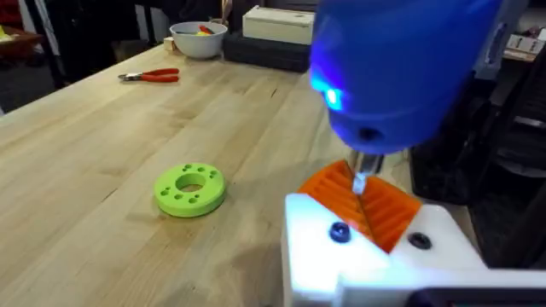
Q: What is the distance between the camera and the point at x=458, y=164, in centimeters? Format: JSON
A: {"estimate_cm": 44.8}
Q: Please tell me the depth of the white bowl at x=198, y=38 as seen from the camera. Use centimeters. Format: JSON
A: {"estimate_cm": 78.3}
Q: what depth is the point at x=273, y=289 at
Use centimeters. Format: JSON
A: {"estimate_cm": 30.4}
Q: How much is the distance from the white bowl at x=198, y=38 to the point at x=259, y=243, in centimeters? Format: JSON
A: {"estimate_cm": 61.1}
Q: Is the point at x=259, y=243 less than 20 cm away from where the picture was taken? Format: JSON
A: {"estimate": false}
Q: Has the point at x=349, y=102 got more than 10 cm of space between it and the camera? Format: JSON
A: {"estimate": false}
